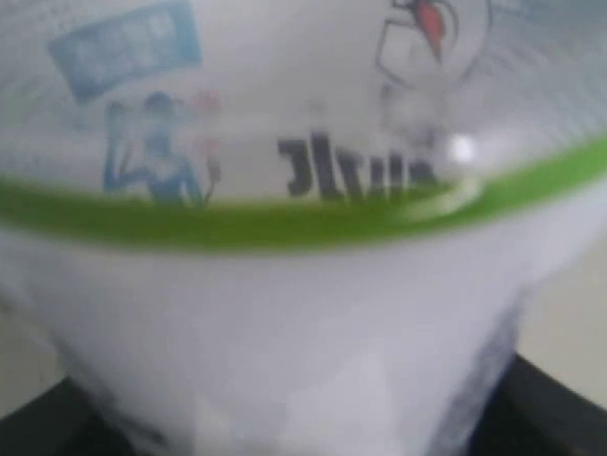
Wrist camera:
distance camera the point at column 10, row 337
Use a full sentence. The point at column 10, row 337 has a depth from the camera of 0.169 meters.
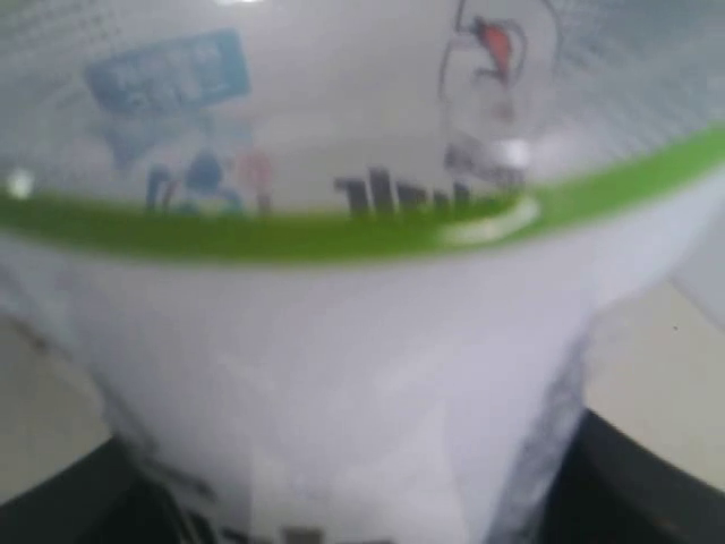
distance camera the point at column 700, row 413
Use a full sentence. The point at column 700, row 413 has a depth from the camera of 0.246 meters.
